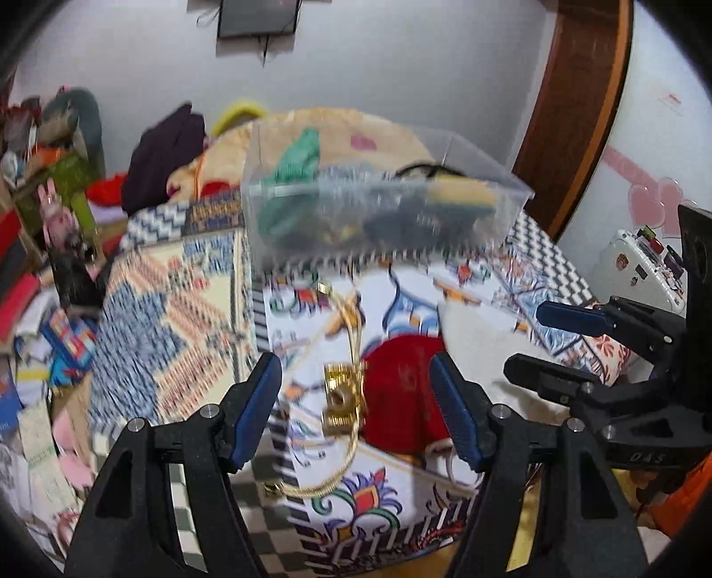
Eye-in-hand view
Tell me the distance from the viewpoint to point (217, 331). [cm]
Maybe 16.8 cm.
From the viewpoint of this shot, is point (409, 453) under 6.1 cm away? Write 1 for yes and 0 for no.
0
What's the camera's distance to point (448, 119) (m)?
The camera is 1.583 m from point (448, 119).
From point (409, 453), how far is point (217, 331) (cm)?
approx 14.4 cm
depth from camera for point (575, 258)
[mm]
Point (575, 258) sits about 1101 mm away.
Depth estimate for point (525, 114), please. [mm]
1632 mm, roughly.
